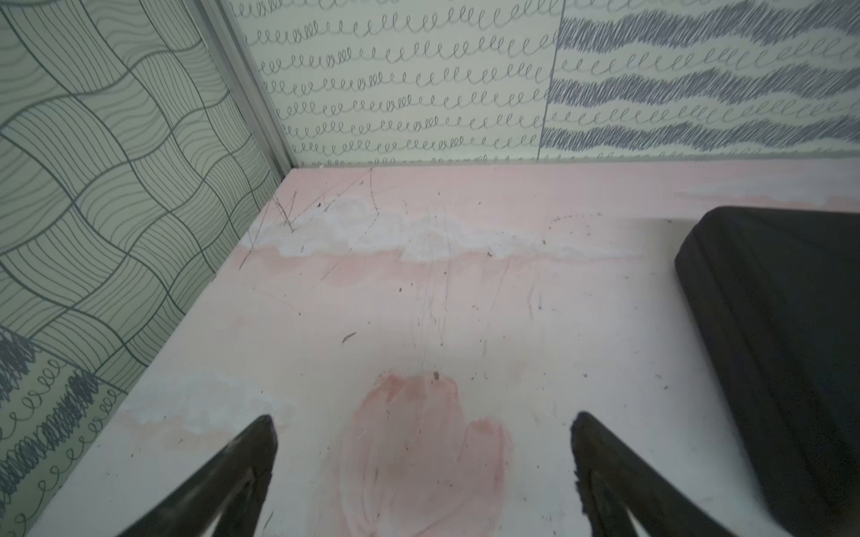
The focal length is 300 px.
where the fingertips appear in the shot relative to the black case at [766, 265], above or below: below
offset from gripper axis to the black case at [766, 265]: right 0.209 m; up 0.003 m
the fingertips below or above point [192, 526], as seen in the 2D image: above
